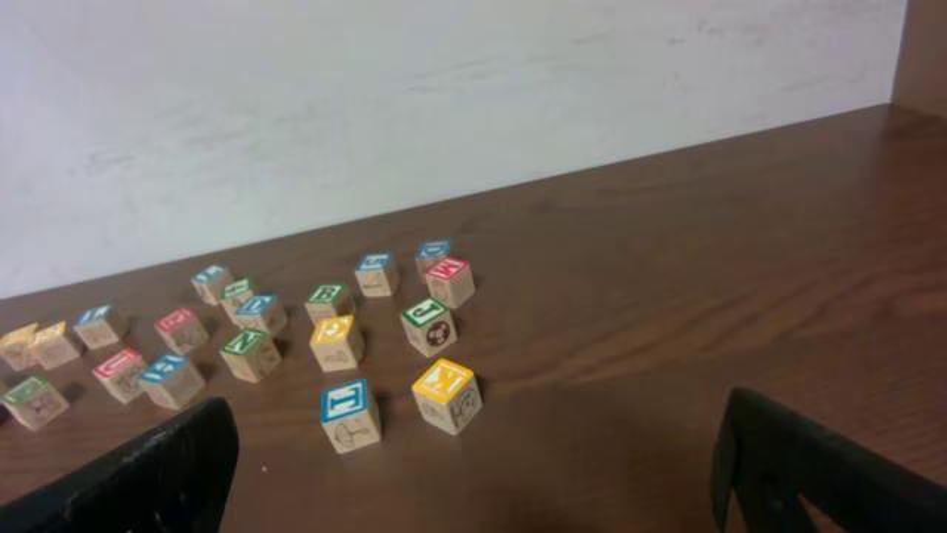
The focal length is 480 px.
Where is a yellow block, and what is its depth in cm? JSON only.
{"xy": [446, 378], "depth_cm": 30.2}
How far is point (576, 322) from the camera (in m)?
0.370
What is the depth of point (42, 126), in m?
0.546
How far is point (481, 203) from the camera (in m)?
0.595
